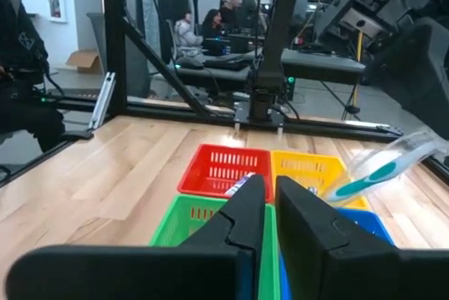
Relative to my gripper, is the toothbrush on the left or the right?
right
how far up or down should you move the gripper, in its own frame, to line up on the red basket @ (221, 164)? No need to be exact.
down by 6 inches
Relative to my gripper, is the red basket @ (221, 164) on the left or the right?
left
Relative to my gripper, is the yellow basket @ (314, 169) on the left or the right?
right
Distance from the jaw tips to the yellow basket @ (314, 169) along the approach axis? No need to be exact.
13 inches
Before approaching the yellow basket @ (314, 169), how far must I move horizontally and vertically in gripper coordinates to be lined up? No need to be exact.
right by 4 inches, then down by 7 inches
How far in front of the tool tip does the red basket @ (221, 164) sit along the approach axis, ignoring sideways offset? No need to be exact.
14 inches
